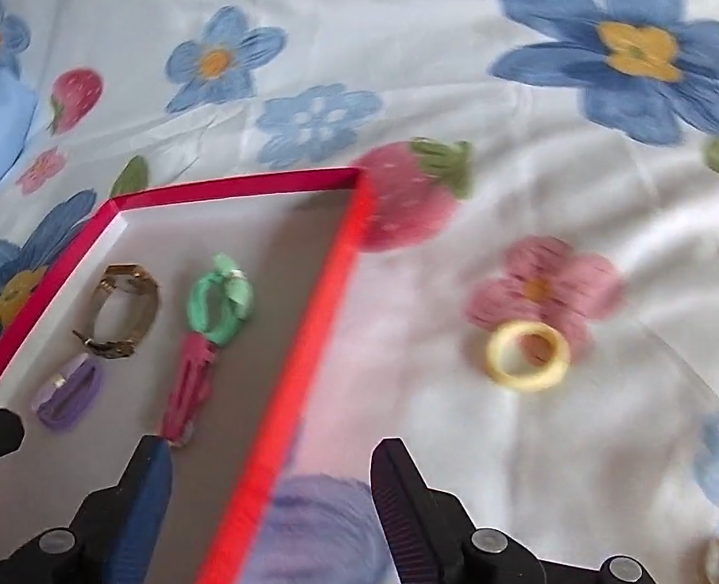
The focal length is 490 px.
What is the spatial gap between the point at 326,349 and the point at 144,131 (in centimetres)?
37.3

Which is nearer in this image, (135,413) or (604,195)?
(135,413)

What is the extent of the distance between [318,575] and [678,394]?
0.556ft

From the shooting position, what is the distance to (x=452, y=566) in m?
0.073

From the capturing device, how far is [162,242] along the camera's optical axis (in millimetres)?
321

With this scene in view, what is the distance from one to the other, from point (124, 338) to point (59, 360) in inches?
2.09

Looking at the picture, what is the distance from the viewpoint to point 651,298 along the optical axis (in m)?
0.215

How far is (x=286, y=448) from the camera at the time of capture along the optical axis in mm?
200

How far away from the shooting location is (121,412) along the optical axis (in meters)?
0.228

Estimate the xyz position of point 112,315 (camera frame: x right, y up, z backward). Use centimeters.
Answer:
(-15.6, -1.4, -28.2)

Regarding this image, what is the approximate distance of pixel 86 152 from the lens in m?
0.495

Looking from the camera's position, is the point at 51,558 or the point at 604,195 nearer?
the point at 51,558

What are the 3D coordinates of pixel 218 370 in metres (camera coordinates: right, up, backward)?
(-0.069, -0.039, -0.232)

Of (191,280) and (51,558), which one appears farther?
(191,280)

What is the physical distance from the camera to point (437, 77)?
0.399 metres

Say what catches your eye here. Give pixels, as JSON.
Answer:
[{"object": "yellow ring", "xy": [527, 354]}]

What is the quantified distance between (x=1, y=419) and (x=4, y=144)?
581 mm

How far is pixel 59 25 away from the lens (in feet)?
1.604
